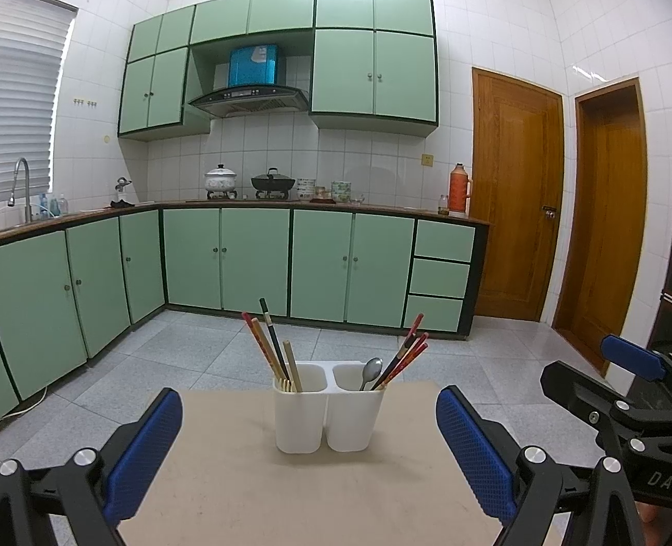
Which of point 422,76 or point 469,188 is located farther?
point 469,188

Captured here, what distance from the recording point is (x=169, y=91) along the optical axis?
1.769 m

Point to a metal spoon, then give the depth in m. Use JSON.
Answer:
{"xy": [371, 371], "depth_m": 0.432}

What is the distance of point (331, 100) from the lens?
1737 mm

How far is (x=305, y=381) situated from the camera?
428 mm

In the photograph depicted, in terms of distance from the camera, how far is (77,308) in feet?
3.821

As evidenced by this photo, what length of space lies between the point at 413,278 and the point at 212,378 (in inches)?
49.45

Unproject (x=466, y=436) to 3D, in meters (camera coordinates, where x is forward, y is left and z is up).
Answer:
(0.092, -0.046, -0.054)

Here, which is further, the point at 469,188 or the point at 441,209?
the point at 469,188

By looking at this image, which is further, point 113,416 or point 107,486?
point 113,416

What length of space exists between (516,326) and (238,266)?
7.127ft

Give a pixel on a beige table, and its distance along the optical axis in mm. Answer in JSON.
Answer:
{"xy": [299, 525], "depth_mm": 284}

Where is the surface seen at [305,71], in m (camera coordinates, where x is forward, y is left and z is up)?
(2.080, 0.201, 1.557)

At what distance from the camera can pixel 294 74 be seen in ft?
6.866

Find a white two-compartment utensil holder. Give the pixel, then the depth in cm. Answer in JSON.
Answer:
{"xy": [327, 420], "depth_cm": 40.8}

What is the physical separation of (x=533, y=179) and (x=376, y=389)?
2.491 meters

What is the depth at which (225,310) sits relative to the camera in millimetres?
2049

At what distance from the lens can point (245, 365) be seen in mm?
1508

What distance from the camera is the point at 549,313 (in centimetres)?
231.4

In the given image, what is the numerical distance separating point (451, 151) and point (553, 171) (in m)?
0.936
